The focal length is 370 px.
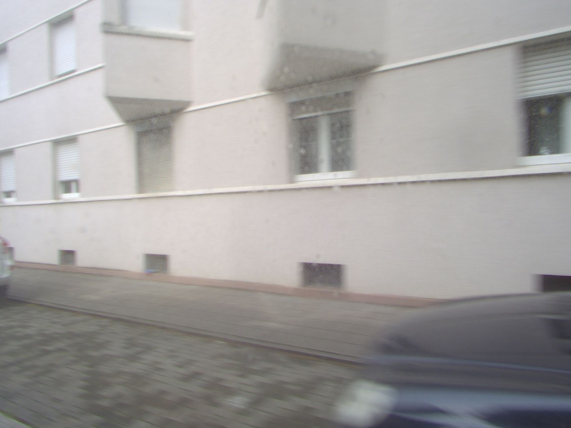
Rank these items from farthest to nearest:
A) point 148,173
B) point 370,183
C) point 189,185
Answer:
point 148,173 → point 189,185 → point 370,183

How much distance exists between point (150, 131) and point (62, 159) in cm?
356

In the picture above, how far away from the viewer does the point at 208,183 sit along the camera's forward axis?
24.4ft

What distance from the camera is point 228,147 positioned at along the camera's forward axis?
710cm

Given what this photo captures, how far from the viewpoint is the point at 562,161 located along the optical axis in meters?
4.50

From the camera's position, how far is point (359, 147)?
571 cm

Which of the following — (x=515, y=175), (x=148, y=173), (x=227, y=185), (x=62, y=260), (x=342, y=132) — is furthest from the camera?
(x=62, y=260)

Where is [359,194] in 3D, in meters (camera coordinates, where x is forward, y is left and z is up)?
(5.74, -1.15, 0.29)

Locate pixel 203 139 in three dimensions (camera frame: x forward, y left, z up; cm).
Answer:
(746, 161, 140)

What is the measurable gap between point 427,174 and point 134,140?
21.1 feet

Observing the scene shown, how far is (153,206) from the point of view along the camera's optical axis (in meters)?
8.26

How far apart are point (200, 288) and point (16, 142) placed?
26.9ft

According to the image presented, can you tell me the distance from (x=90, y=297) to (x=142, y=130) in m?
3.57

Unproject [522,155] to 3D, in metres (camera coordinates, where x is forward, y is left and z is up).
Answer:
(4.74, -3.10, 0.73)

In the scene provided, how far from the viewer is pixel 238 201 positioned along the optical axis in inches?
276

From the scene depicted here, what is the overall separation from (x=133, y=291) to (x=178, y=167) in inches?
98.4

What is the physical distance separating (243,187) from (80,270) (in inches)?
213

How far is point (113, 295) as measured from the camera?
23.0ft

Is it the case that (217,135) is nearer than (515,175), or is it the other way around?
(515,175)

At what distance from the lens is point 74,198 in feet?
32.2

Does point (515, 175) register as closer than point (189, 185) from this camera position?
Yes

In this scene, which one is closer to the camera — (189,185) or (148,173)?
(189,185)

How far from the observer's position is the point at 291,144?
254 inches
